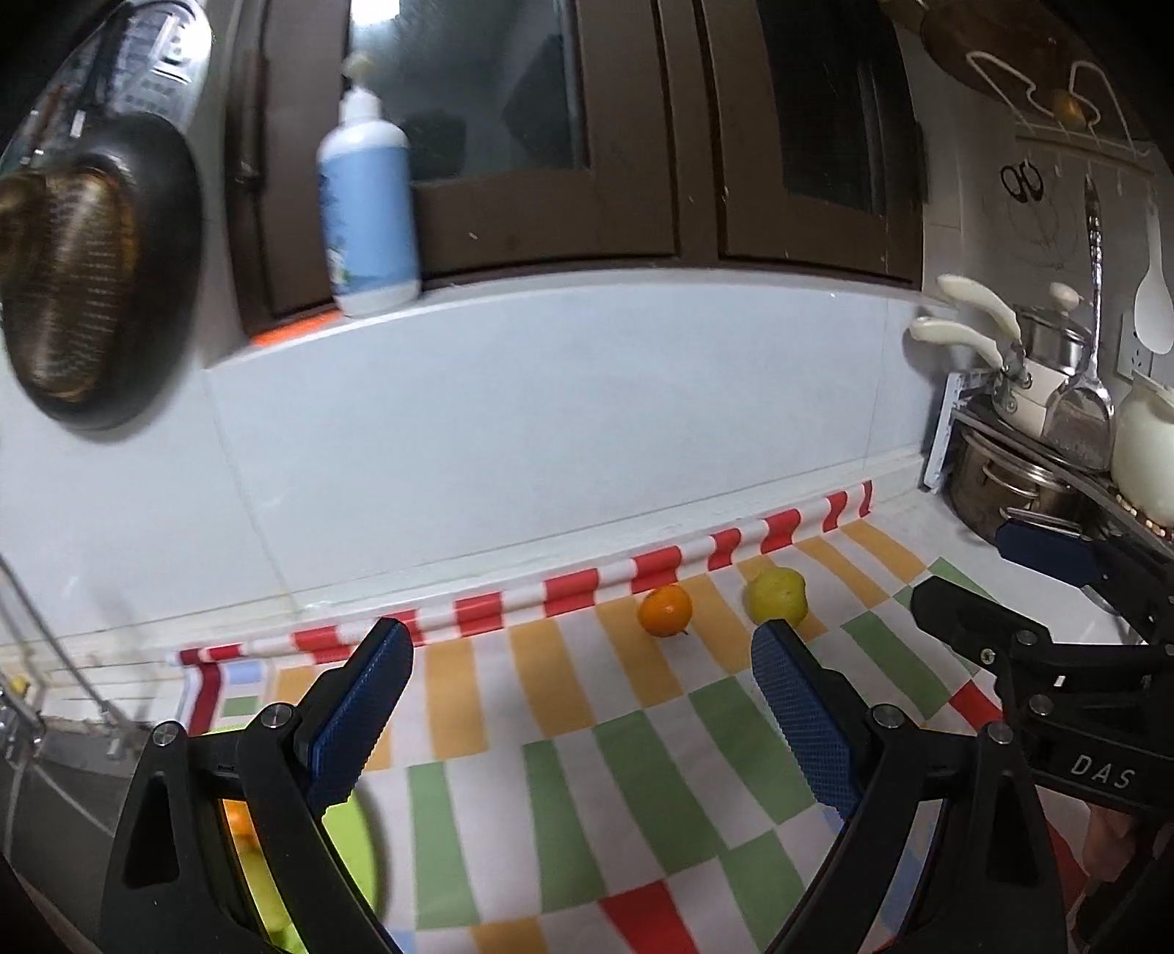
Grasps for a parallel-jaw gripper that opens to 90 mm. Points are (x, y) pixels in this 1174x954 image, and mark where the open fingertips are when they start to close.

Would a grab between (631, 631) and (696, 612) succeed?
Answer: Yes

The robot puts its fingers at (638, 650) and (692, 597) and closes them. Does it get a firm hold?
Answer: Yes

